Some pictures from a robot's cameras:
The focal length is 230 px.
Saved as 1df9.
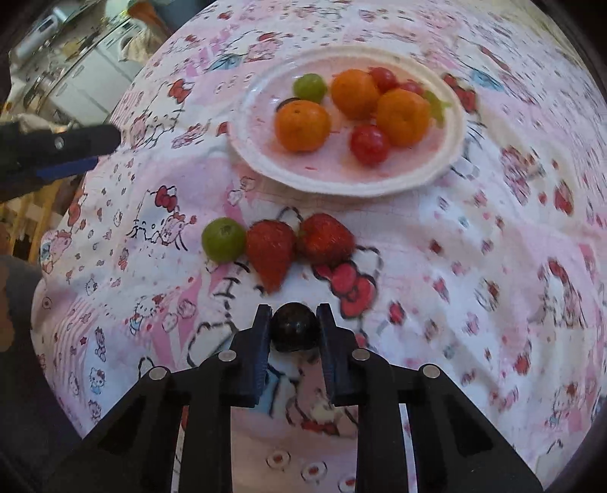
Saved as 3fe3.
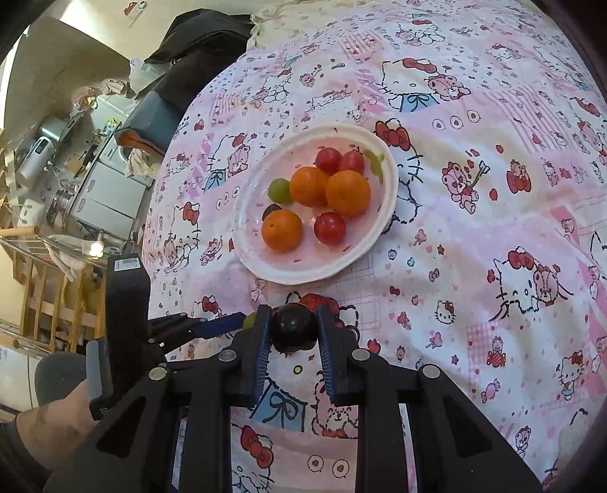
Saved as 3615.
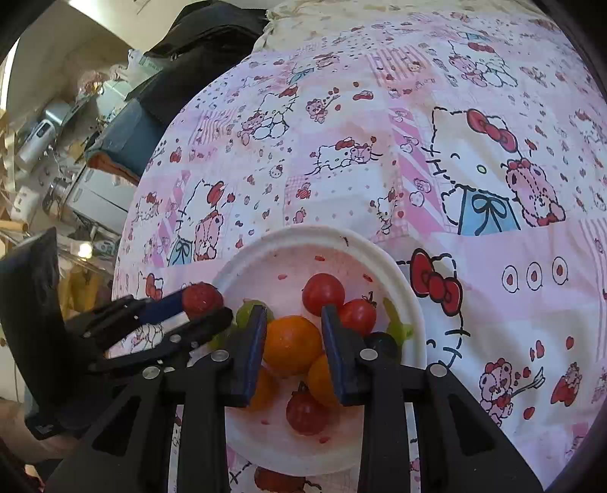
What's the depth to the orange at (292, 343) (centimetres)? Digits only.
14.3

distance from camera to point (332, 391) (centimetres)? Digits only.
12.1

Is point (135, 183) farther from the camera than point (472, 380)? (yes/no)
yes

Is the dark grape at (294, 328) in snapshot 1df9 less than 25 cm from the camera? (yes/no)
yes

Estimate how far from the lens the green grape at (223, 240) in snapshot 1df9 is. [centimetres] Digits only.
14.6

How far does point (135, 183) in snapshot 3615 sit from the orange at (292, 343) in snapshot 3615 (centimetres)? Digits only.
51.2

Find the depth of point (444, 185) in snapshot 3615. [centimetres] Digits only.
14.6

